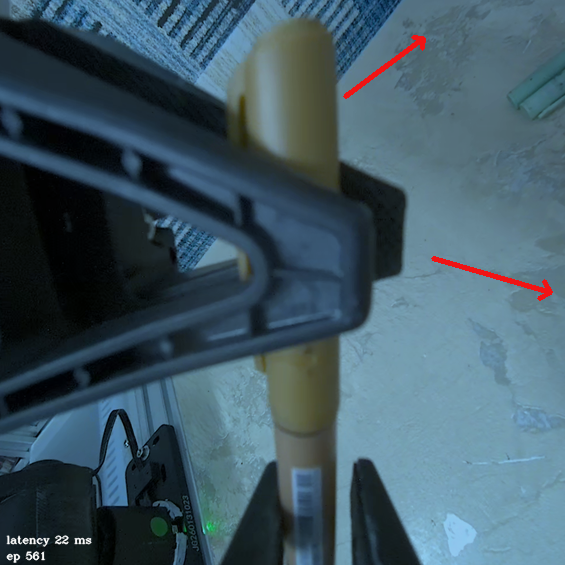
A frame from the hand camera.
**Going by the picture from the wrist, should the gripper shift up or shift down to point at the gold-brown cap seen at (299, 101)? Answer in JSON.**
{"answer": "up"}

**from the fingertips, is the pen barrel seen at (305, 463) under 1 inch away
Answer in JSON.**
{"answer": true}

